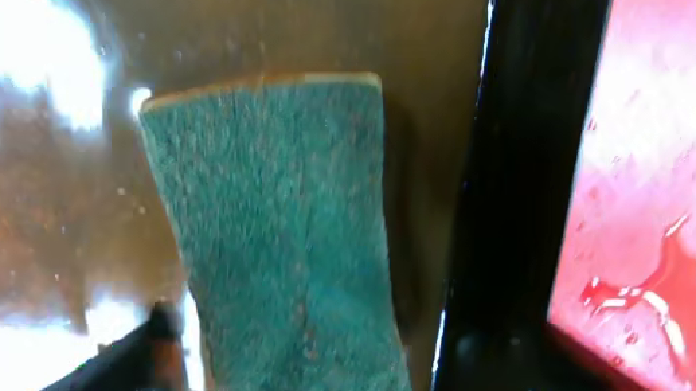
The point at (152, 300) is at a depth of 4.9 inches.
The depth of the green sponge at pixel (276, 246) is 4.0 inches.
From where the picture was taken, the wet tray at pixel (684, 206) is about 6.1 inches away.
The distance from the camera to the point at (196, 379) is 5.2 inches.
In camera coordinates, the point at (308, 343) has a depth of 4.3 inches.
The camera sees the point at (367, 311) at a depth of 4.3 inches.
